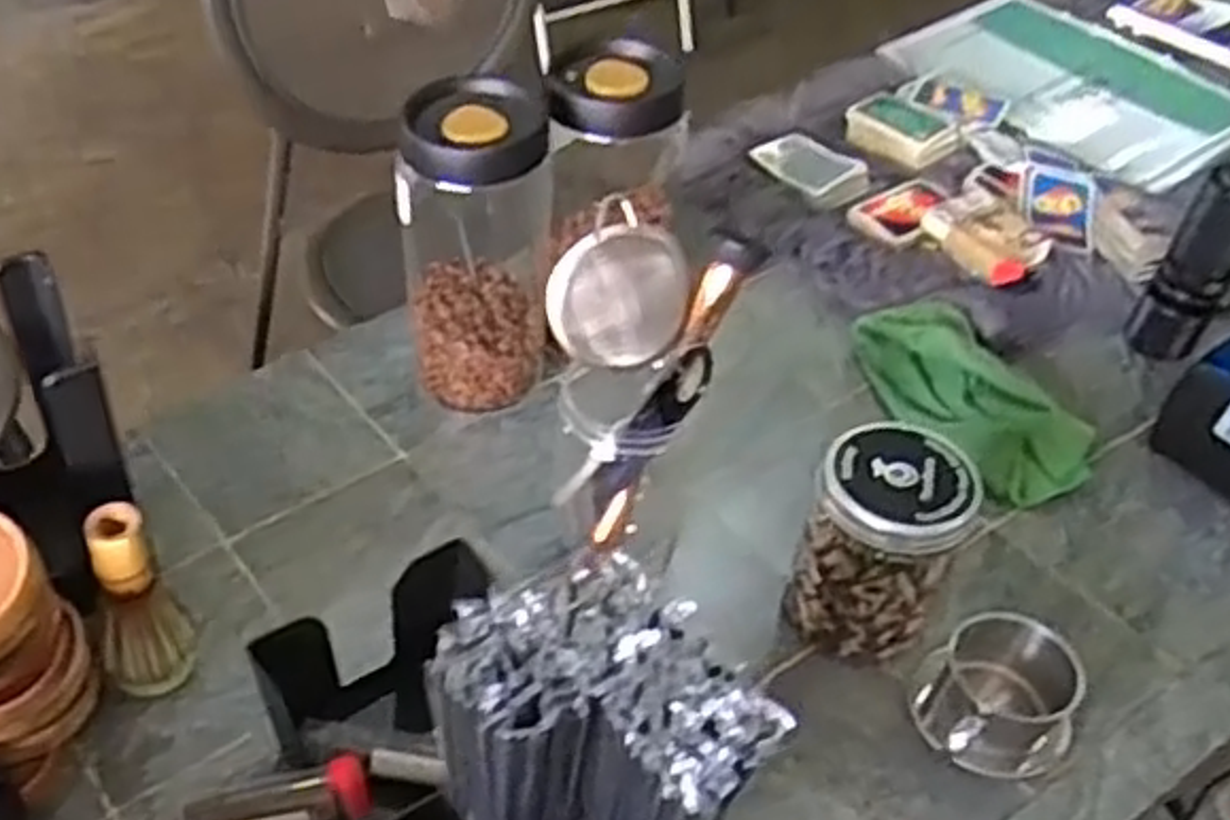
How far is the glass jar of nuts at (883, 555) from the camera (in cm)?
74.0
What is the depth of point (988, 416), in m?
0.876
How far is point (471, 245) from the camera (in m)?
0.811
